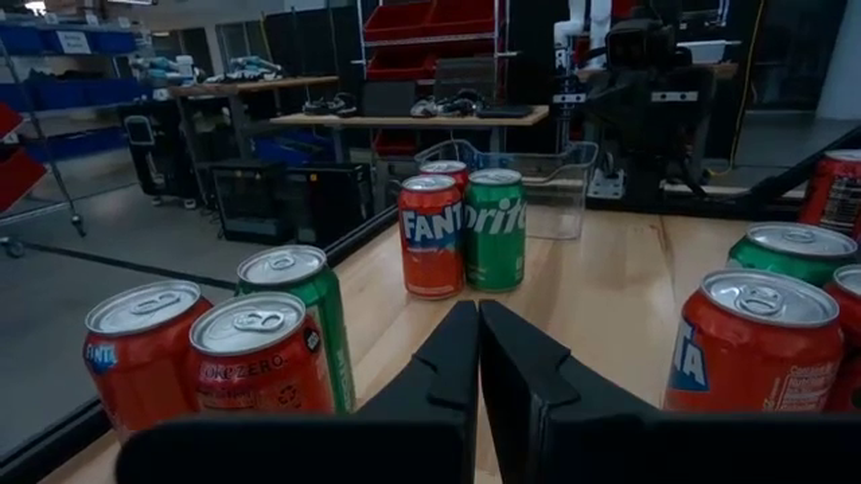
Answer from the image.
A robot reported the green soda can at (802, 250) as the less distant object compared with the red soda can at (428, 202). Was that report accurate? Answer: yes
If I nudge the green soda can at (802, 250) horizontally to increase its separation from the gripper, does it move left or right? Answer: right
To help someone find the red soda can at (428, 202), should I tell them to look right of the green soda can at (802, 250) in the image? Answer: no
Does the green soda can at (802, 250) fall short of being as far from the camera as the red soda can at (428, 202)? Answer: yes
